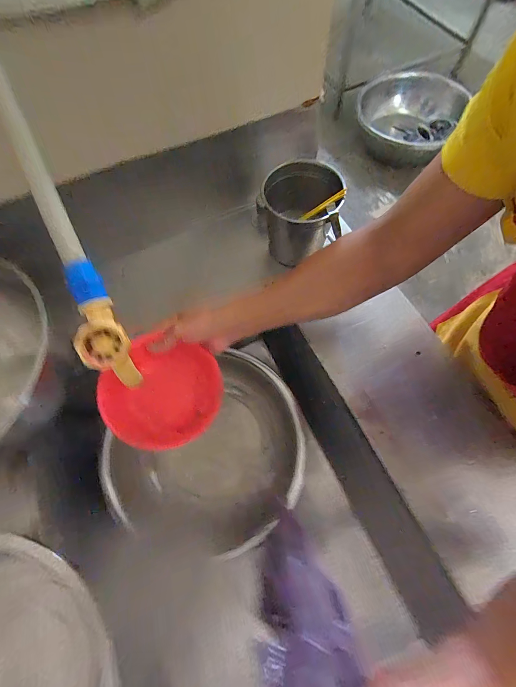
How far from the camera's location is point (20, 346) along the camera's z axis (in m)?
0.478

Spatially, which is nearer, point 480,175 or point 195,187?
point 480,175

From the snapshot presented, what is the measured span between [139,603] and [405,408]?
1.682ft

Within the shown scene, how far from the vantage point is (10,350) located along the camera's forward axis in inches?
18.55

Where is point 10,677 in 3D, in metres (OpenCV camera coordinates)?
(-0.298, 0.404, 0.350)

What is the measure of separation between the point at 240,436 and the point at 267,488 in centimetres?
11.2

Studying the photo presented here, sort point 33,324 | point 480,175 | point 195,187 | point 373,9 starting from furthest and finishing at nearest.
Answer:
1. point 373,9
2. point 195,187
3. point 33,324
4. point 480,175

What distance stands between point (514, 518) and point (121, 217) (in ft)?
2.546

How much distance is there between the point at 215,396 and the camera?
47.7cm

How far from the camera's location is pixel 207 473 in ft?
1.888

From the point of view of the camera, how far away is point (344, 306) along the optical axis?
1.337ft

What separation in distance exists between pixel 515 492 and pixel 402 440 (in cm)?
15.2

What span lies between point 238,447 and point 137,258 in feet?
1.475

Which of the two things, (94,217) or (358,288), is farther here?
(94,217)

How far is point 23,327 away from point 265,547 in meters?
0.511

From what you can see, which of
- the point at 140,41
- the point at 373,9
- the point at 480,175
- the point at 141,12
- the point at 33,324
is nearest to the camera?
the point at 480,175

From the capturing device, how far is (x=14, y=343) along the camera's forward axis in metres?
0.472

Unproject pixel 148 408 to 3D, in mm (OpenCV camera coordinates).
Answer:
(-165, 98, 439)

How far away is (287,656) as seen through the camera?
285 millimetres

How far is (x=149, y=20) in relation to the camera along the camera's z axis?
1.168ft

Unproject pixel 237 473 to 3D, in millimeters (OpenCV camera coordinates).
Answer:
(-41, 258, 577)

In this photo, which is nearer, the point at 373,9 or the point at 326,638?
the point at 326,638

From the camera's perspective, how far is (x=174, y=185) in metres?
0.523
